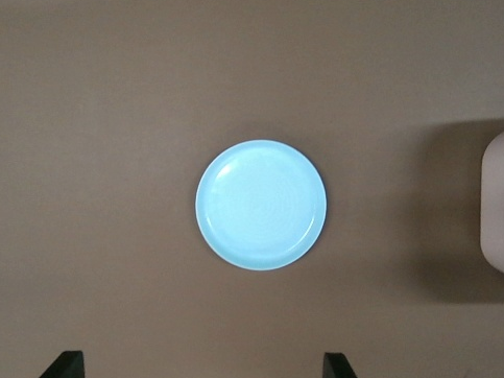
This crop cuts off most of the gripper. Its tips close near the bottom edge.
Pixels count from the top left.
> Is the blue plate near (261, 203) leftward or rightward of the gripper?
Right.
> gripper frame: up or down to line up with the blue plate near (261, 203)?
Up.
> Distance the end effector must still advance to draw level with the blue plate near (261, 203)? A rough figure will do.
Approx. 43cm.
